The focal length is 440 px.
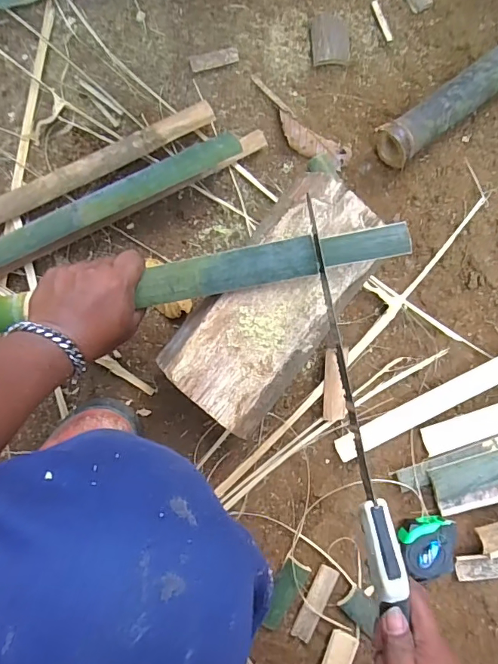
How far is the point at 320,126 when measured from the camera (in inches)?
23.43

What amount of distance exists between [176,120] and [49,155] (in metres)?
0.165

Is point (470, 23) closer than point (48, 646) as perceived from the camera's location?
No

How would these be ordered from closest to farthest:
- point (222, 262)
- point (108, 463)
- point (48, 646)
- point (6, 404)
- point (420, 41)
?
point (48, 646) → point (108, 463) → point (6, 404) → point (222, 262) → point (420, 41)

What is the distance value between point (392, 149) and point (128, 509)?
538 mm

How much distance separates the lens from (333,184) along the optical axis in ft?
1.474

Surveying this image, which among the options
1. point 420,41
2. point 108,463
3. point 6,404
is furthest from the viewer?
point 420,41

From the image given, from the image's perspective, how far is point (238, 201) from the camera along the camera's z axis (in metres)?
0.583

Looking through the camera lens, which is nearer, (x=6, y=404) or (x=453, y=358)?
(x=6, y=404)

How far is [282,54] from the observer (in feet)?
1.956

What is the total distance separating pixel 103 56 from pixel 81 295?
0.357 m

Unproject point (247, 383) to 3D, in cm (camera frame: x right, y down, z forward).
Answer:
(-0.2, 5.1, 44.2)

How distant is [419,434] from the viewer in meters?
0.575

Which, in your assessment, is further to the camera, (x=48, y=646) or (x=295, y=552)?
(x=295, y=552)

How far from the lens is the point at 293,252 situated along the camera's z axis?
1.389 feet

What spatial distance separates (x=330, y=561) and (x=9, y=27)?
80.1cm

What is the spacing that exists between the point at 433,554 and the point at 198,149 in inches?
22.22

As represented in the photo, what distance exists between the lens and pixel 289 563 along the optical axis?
1.862 feet

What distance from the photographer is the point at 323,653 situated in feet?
1.860

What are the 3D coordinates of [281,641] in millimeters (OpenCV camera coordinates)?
(41, 398, 571)

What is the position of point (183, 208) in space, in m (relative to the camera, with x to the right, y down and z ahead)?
(-0.085, -0.161, 0.580)

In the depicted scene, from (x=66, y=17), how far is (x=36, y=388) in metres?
0.496

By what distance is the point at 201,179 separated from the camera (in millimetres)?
570
